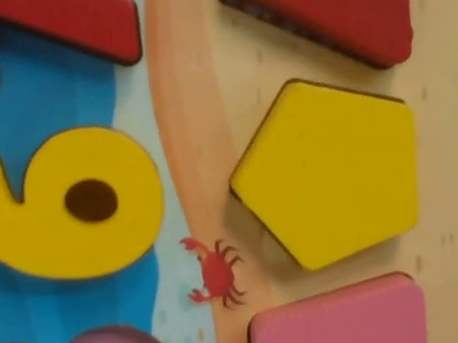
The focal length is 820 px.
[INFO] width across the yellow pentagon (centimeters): 3.4
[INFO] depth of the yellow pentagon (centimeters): 15.3
